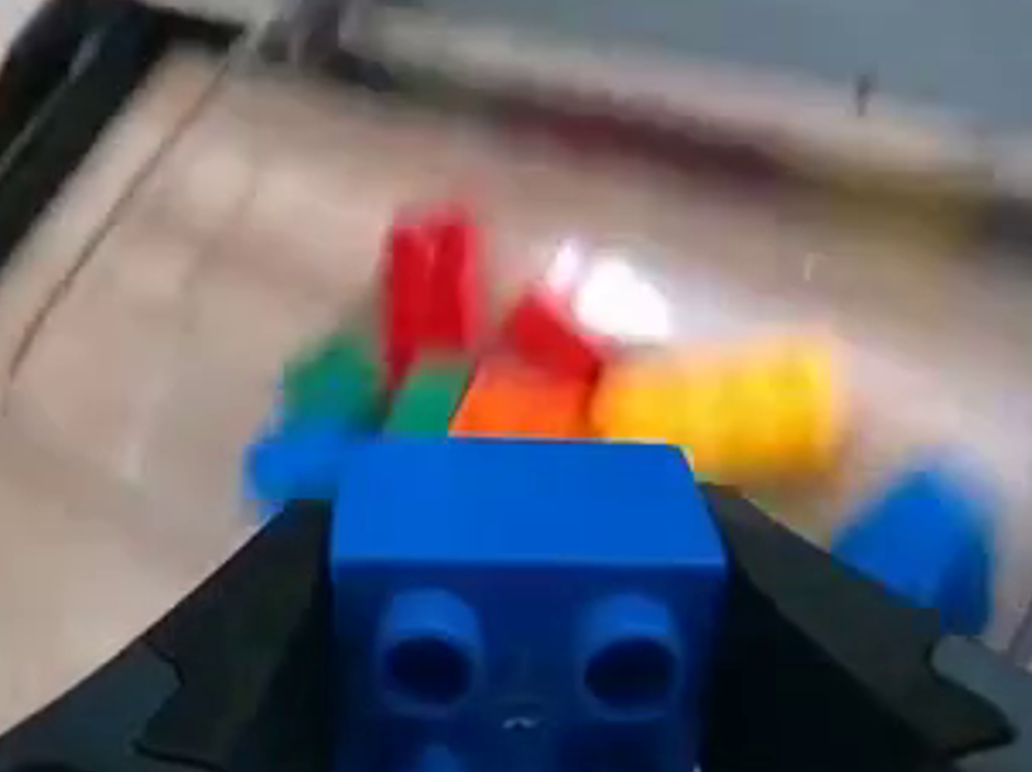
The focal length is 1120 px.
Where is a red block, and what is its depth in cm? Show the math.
Pixel: (541, 333)
Edge pixels: (514, 311), (600, 368)
Size in pixels = sqrt((600 - 514)^2 + (368 - 311)^2) = 103 px
Actual size ≈ 3.0 cm
Distance from the camera = focal length * actual size / size in pixels = 1120 * 3.0 / 103 = 32.6 cm
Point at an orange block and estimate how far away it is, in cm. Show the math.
Pixel: (517, 404)
Edge pixels: (467, 399), (586, 403)
Size in pixels = sqrt((586 - 467)^2 + (403 - 399)^2) = 119 px
Actual size ≈ 3.4 cm
Distance from the camera = focal length * actual size / size in pixels = 1120 * 3.4 / 119 = 32.0 cm
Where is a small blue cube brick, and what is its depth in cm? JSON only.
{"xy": [524, 551], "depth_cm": 8.8}
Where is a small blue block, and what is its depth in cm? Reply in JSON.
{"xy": [914, 538], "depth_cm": 22.9}
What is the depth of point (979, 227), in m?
0.326
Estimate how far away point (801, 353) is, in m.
0.301
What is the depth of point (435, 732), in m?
0.092
